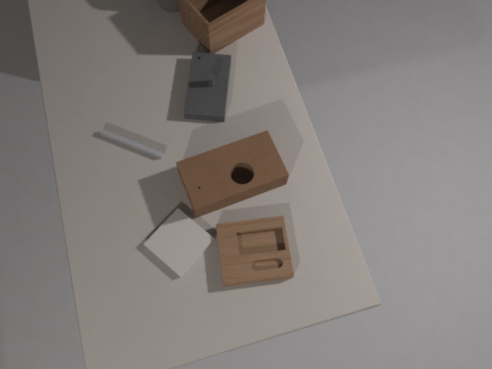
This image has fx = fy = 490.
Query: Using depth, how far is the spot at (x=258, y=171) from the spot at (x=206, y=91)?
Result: 214 millimetres
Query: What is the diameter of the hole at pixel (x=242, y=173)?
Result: 44 millimetres
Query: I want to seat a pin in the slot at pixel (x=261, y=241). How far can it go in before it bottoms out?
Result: 10 millimetres
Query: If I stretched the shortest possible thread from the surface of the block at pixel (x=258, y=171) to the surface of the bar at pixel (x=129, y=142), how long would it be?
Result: 45 millimetres
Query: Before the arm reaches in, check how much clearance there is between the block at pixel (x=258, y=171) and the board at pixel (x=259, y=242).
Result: 30 millimetres
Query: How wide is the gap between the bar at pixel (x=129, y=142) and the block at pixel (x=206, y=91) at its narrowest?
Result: 91 millimetres
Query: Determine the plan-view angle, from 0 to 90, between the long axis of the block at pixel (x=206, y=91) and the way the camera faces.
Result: 1°
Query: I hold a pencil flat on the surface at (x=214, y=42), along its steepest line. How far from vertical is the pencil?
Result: 0°
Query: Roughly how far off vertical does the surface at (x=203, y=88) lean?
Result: 90°
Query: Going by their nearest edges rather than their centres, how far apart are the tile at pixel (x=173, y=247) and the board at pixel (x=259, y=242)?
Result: 6 millimetres
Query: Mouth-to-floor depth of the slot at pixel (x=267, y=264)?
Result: 6 millimetres
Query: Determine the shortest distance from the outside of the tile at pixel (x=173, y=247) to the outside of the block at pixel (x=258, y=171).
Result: 9 millimetres
